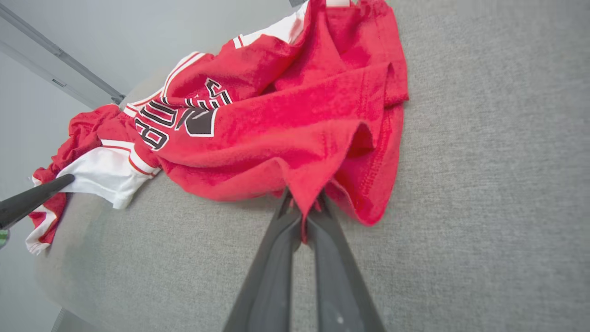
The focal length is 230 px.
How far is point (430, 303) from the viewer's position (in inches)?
4.47

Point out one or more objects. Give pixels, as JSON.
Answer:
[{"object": "hem", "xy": [323, 175]}]

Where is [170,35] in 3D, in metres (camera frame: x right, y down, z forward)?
(-0.442, -0.459, 0.786)

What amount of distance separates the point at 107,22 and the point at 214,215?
39.45 inches

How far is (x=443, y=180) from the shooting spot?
133mm

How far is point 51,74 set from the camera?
73.9cm

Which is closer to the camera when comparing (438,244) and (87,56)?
(438,244)

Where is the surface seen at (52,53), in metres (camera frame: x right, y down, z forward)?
(-1.013, -0.465, 0.880)

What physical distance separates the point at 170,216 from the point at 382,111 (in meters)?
0.222

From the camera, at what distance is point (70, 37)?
2.798ft

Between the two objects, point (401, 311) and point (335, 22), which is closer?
point (401, 311)

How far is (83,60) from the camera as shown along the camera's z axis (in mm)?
951

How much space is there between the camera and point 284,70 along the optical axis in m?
0.214

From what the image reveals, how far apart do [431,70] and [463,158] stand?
77mm

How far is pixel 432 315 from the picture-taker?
111 mm

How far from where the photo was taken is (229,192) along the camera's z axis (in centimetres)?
18.1

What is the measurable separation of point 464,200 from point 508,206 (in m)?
0.019

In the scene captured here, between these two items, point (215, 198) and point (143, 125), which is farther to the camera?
point (143, 125)
